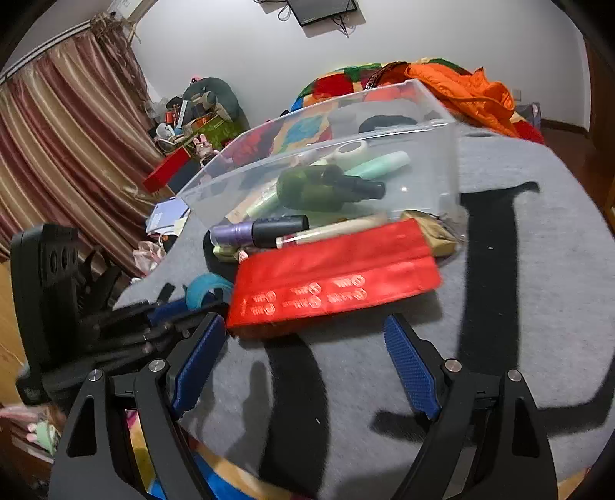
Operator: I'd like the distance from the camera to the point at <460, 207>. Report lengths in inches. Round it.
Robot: Around 6 inches.
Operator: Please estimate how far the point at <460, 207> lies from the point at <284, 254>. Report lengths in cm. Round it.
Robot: That's roughly 14 centimeters.
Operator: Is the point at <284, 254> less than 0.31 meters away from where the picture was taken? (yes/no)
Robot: yes
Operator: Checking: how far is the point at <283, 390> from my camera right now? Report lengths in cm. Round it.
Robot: Roughly 12 centimeters.
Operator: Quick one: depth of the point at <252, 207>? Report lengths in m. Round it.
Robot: It's roughly 0.21 meters from the lens.
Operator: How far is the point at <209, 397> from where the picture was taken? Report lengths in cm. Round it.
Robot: Somewhere near 13 centimeters.
